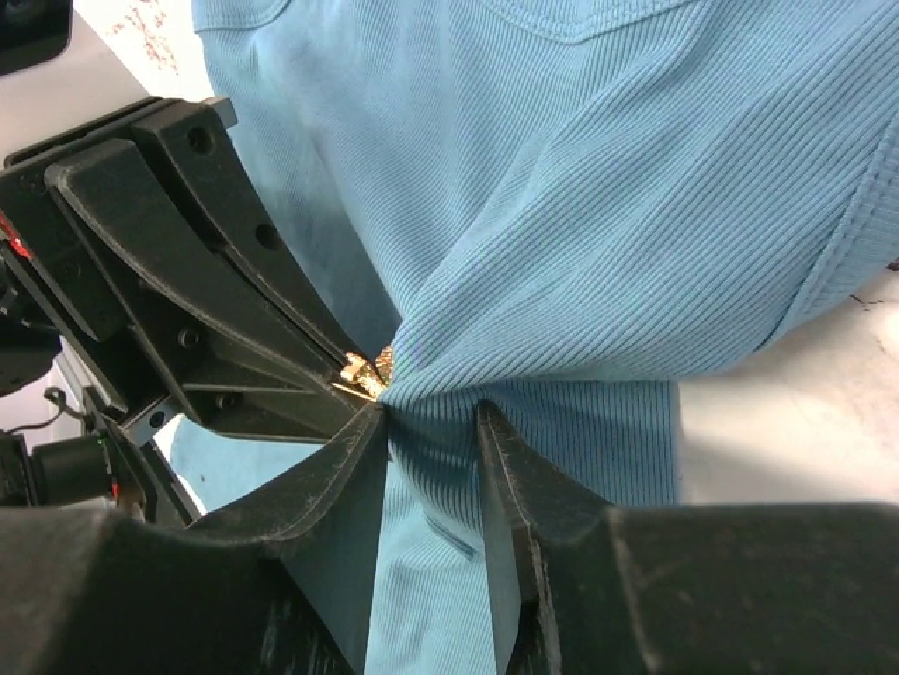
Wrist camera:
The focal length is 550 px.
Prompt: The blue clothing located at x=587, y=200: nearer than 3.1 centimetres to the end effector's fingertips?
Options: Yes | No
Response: No

